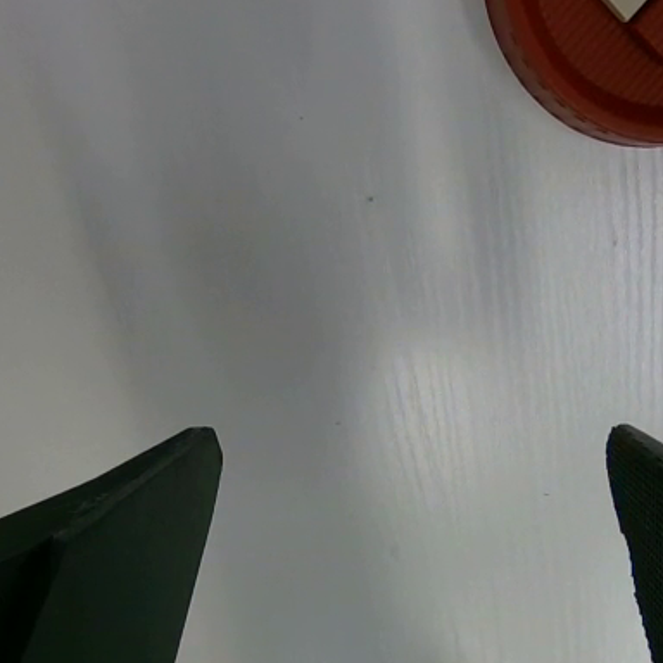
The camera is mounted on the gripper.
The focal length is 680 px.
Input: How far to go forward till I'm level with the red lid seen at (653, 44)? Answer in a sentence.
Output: Counting only the direction the gripper points, the red lid seen at (653, 44) is ahead of the jaw tips by 12.1 centimetres.
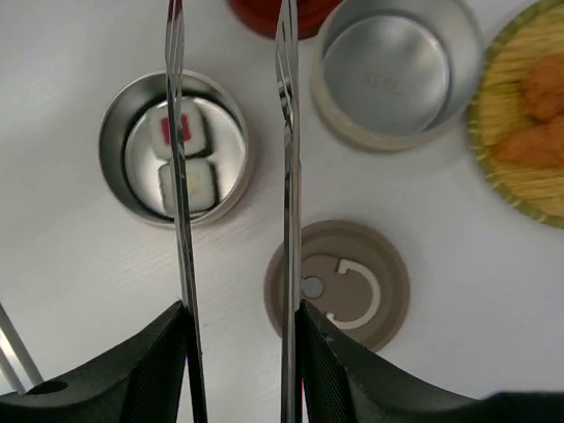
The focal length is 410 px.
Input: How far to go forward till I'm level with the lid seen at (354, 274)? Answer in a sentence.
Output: Counting only the direction the gripper points, the lid seen at (354, 274) is ahead of the jaw tips by 11.3 centimetres.
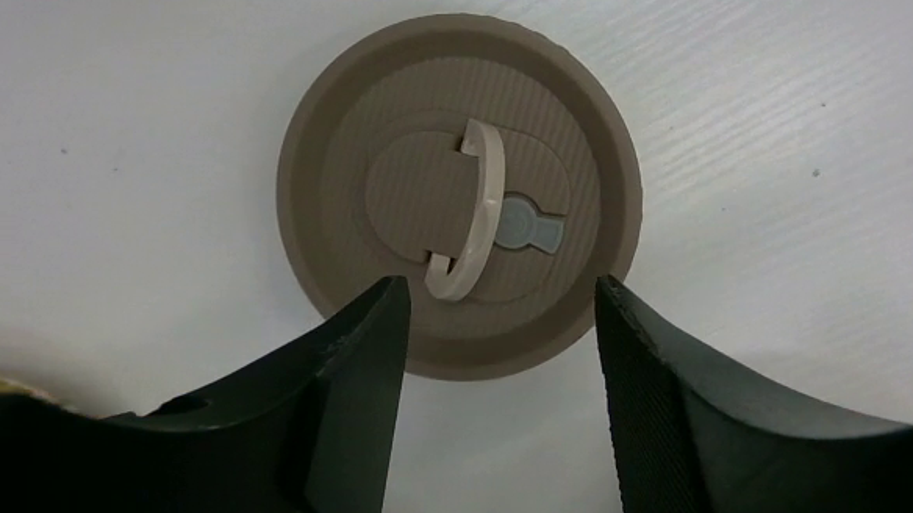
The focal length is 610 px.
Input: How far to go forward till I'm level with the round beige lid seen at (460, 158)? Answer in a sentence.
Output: Counting only the direction the gripper points, the round beige lid seen at (460, 158) is ahead of the jaw tips by 5.2 centimetres.
